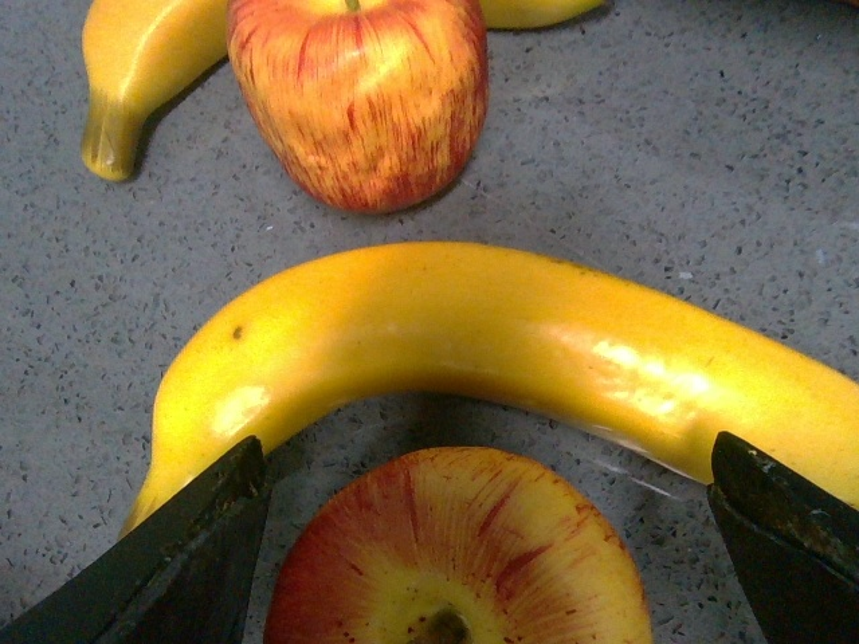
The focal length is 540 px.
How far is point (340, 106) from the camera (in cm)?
12.3
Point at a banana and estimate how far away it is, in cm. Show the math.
Location: (565, 341)
Edge pixels: (159, 390), (830, 367)
Span in pixels = √((830 - 159)² + (390 - 367)²) = 671 px
Actual span ≈ 15.9 cm
Depth = focal length · actual span / span in pixels = 540 · 15.9 / 671 = 12.8 cm
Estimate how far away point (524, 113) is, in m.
0.185
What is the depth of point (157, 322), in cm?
17.2
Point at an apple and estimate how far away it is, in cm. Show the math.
Location: (451, 544)
Edge pixels: (294, 545), (623, 545)
Span in pixels = 623 - 294 = 329 px
Actual span ≈ 5.7 cm
Depth = focal length · actual span / span in pixels = 540 · 5.7 / 329 = 9.4 cm
